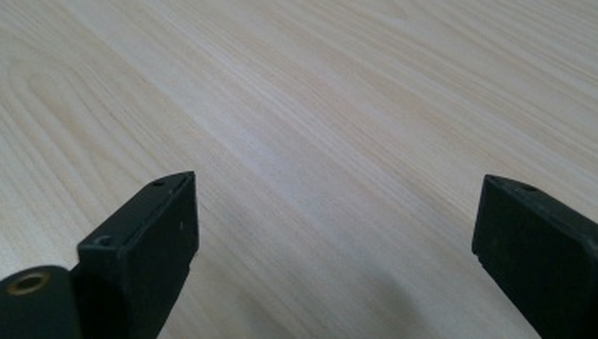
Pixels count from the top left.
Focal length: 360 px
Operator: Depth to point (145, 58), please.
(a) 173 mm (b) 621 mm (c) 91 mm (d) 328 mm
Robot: a
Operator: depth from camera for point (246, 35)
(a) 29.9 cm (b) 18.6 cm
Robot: b
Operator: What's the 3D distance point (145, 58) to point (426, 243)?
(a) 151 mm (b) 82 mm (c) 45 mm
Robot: a
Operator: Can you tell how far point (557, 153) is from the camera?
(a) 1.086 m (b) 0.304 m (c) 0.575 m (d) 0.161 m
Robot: d
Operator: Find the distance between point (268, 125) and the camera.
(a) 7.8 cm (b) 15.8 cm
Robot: b
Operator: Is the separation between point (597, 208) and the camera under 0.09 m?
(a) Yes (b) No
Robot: b
